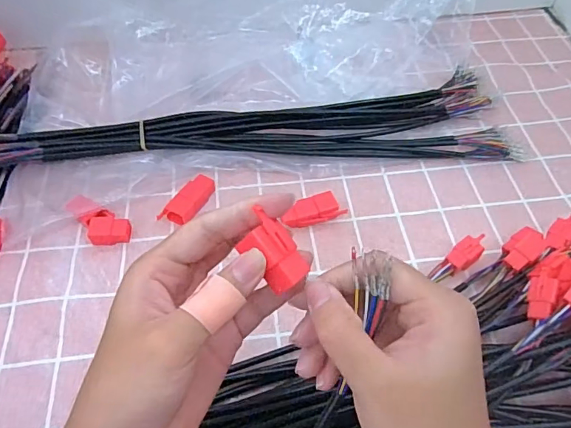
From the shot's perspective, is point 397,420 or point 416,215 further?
point 416,215

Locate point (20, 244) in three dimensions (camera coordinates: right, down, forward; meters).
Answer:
(-0.220, 0.025, 0.381)

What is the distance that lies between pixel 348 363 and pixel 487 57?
0.48 meters

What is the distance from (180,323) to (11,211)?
281 mm

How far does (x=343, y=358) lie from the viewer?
0.595 ft

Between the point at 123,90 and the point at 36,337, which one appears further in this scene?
the point at 123,90

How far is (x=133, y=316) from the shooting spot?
196 mm

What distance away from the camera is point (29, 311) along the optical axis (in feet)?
1.16

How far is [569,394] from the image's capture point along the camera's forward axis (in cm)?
31.7

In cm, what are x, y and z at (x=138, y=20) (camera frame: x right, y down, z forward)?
(-15.5, -20.4, 47.7)

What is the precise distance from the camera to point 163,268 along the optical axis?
0.689 feet

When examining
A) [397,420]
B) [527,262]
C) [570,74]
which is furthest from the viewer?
[570,74]

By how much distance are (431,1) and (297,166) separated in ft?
0.68

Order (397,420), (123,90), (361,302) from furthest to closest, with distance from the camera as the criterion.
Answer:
(123,90) > (361,302) > (397,420)

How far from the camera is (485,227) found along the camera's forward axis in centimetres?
39.1

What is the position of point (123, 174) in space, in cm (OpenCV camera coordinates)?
(-14.7, -3.6, 41.6)

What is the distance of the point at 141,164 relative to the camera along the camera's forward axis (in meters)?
0.42

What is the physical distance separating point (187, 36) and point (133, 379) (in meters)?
0.42

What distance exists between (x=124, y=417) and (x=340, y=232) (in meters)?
0.25

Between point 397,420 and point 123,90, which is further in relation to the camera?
point 123,90

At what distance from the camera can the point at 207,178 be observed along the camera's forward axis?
0.41 m

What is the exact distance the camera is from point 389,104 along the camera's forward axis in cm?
45.7

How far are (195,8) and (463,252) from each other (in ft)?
1.21
